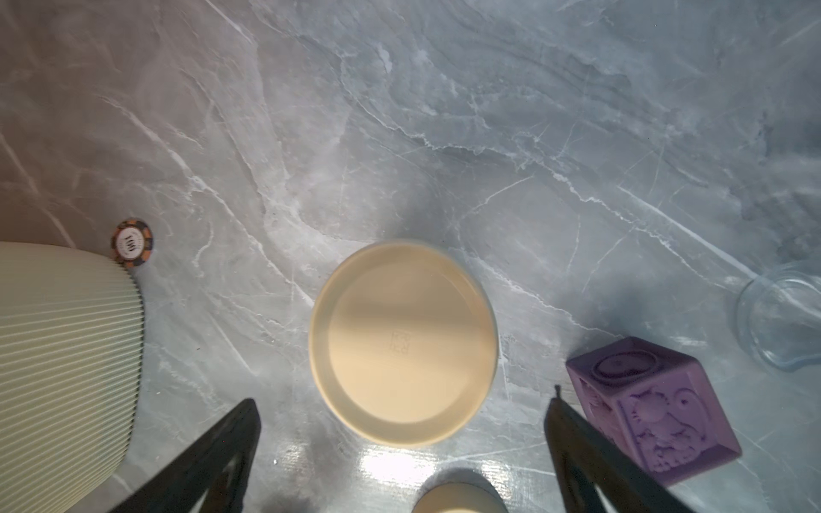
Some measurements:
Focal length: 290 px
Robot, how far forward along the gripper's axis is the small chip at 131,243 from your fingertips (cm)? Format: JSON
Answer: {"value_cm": 17.3}
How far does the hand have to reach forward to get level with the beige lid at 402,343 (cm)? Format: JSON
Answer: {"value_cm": 3.0}
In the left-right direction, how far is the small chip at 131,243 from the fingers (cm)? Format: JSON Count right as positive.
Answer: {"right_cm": -24.8}
